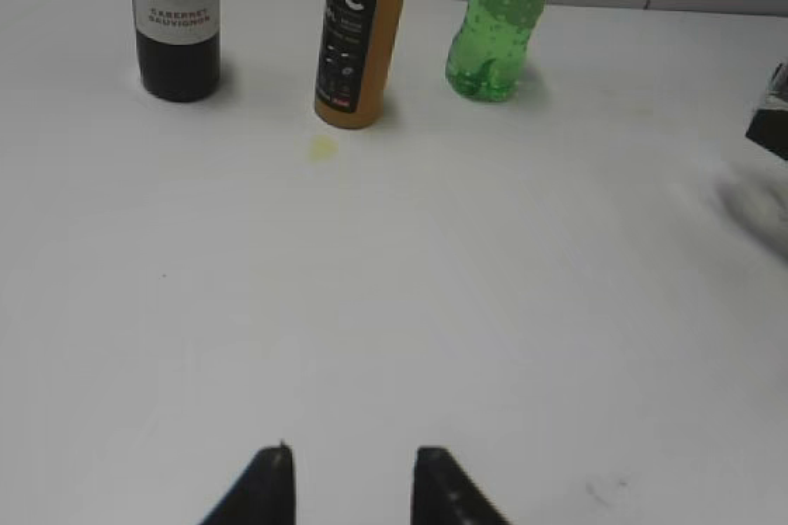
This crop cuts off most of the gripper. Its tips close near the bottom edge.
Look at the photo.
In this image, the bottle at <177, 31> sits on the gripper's left.
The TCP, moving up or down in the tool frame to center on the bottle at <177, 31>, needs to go 0.089 metres up.
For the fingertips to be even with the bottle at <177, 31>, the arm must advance 0.411 metres.
